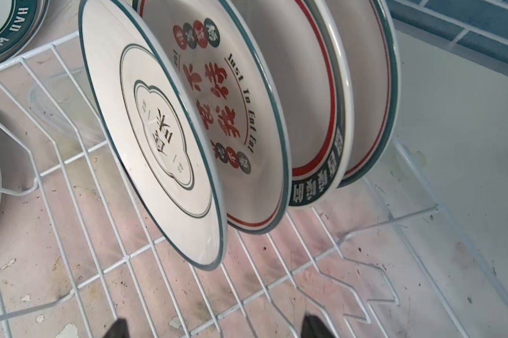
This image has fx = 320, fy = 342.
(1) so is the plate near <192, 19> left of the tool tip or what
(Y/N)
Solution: Y.
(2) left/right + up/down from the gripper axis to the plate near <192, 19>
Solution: 0.4 in left and 2.5 in up.
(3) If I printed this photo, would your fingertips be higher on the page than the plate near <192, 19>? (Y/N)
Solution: N.
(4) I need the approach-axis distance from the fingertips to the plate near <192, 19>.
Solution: 7.2 in.
